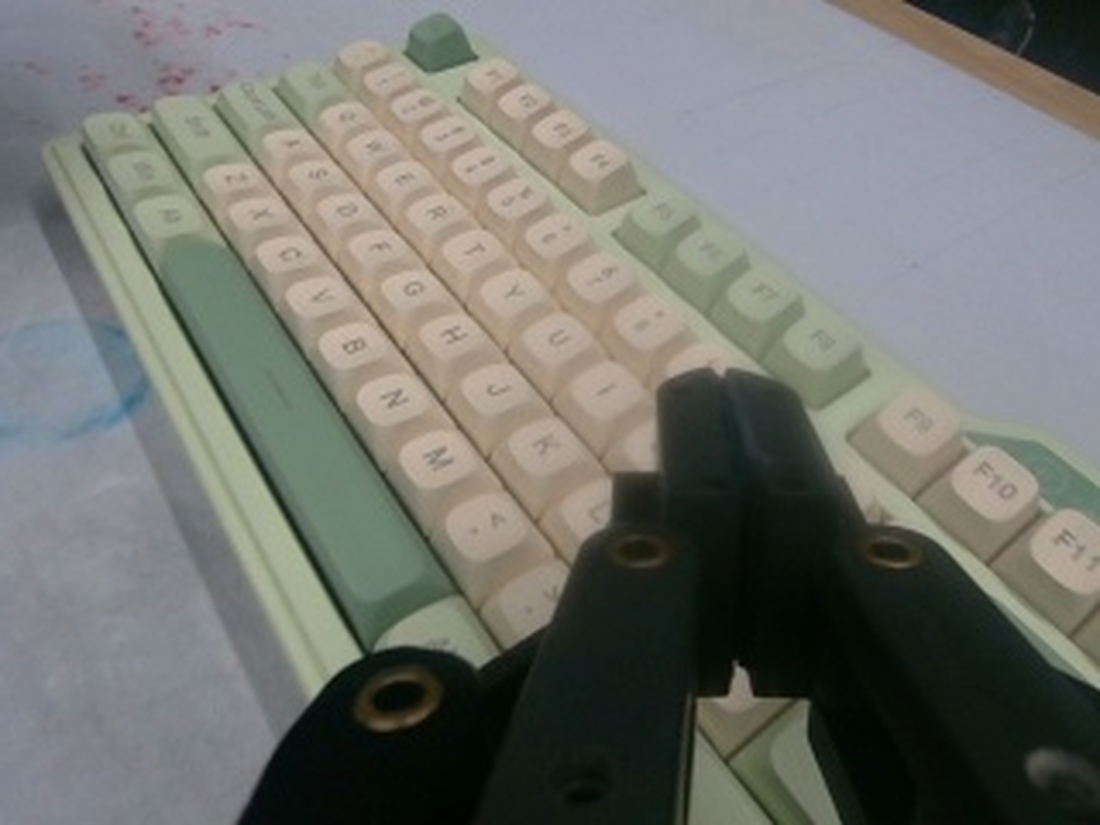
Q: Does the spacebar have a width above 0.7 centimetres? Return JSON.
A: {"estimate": true}
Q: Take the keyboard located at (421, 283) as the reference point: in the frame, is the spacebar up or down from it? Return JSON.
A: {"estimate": "down"}
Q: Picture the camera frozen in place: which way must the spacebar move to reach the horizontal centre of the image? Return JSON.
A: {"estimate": "right"}
